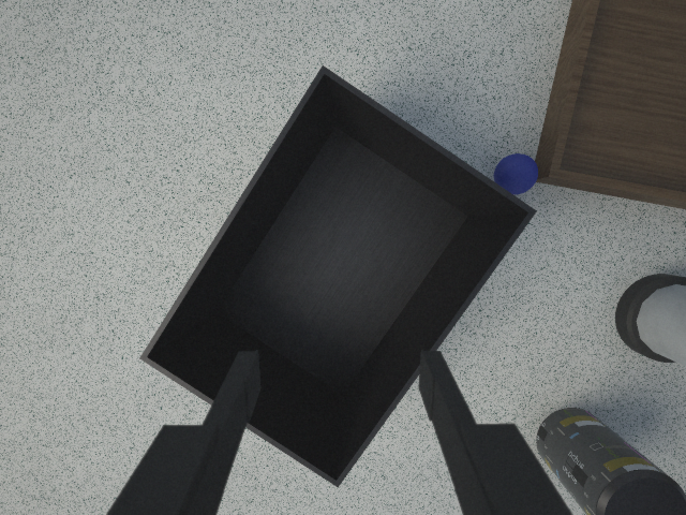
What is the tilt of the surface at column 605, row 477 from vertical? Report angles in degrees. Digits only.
0
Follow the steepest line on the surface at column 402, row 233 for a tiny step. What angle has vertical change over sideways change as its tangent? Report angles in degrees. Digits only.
0
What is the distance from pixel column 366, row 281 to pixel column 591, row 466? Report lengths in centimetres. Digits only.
26
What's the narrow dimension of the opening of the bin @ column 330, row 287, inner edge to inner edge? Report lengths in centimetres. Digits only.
17
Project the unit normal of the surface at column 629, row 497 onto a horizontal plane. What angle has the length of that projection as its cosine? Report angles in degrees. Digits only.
90
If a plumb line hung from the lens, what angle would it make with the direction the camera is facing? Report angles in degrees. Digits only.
6
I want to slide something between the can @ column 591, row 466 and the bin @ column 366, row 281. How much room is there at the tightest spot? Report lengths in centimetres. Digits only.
19
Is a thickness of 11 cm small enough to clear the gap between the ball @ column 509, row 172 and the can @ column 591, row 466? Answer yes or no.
Yes.
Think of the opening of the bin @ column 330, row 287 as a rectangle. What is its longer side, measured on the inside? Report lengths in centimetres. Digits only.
24
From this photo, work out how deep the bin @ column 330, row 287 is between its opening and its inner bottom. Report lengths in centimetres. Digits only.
14
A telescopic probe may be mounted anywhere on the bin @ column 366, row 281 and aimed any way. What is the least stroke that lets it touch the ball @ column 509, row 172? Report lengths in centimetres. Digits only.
3
